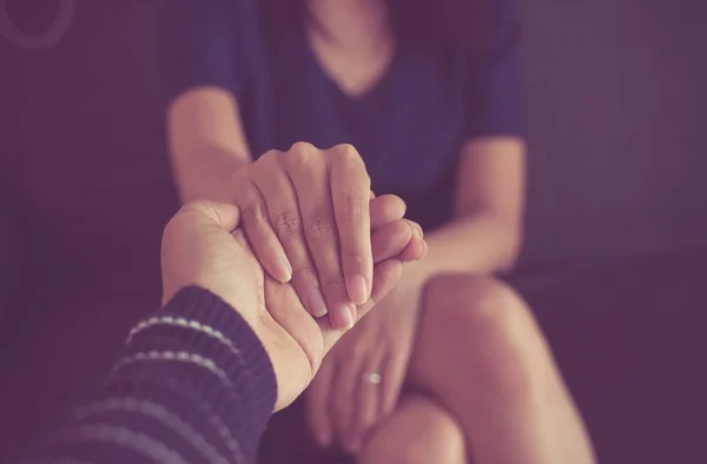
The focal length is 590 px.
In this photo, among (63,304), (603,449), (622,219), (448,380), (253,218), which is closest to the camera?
(253,218)

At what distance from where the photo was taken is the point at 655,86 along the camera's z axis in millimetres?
982

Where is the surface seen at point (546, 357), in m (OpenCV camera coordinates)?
(0.17, 0.11, 0.52)

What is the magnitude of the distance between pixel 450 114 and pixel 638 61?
0.43 meters

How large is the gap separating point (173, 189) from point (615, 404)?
0.67m

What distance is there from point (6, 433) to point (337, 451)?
0.39m

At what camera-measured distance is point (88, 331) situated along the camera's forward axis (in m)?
0.79

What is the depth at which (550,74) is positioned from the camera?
951mm

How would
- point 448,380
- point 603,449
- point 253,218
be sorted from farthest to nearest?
1. point 603,449
2. point 448,380
3. point 253,218

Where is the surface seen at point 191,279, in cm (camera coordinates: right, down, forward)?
(-10, 3, 36)

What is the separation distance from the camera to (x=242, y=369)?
33 cm

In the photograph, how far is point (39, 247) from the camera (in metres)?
0.90

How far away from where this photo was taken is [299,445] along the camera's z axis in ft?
1.91

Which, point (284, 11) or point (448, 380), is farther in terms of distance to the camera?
point (284, 11)

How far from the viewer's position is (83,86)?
88 cm

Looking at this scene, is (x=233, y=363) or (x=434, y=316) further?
(x=434, y=316)

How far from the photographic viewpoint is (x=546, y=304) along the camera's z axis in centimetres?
84

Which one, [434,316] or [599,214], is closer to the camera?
[434,316]

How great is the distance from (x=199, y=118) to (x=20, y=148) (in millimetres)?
433

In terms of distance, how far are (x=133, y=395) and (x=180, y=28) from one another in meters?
0.48

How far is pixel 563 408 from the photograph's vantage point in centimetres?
52

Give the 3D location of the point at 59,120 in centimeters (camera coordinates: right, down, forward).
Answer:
(-44, -17, 88)

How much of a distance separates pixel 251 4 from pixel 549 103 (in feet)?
1.70
